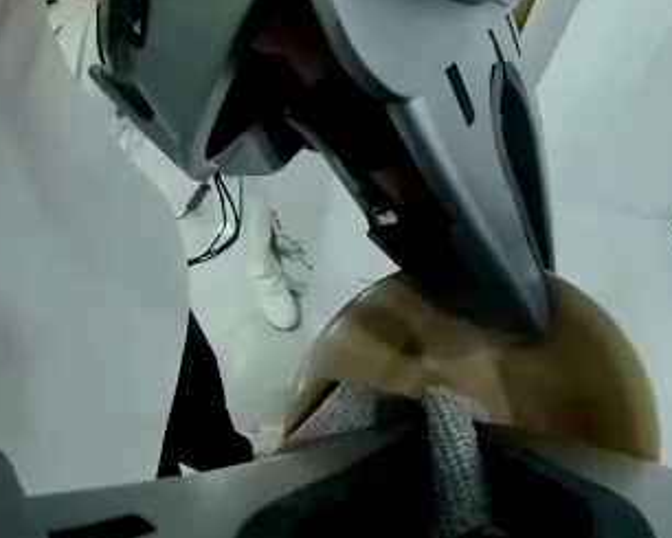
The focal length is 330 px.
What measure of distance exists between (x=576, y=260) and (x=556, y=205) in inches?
3.09

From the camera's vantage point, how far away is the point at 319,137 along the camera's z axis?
0.089m

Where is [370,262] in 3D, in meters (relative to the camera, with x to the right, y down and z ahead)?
(0.032, -0.006, 0.319)

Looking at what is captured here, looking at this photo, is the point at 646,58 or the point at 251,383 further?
the point at 251,383

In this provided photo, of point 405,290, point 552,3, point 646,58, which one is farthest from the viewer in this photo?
point 552,3

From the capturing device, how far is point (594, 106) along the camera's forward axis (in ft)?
0.890

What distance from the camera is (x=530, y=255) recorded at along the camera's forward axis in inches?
3.79

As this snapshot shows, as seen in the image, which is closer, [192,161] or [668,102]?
[192,161]

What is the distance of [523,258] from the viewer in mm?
93

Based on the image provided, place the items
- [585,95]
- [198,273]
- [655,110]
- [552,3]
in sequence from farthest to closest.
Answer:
[198,273] → [552,3] → [585,95] → [655,110]

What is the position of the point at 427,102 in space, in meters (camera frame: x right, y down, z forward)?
(0.016, -0.033, 0.060)

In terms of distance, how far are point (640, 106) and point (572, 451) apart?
366 millimetres

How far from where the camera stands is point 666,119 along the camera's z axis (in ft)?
0.713

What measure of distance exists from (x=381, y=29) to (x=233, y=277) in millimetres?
1286

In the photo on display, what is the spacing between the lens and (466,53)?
70mm

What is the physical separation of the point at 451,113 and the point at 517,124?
5.7 centimetres

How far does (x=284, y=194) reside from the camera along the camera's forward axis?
1.245 metres

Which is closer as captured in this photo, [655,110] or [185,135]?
[185,135]

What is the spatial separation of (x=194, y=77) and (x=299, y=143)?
2.19 inches

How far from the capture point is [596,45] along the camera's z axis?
264 millimetres

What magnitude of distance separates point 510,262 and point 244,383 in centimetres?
112.4

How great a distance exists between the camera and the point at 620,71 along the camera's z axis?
8.85 inches

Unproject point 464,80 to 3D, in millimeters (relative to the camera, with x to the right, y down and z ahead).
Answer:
(28, -47, 70)
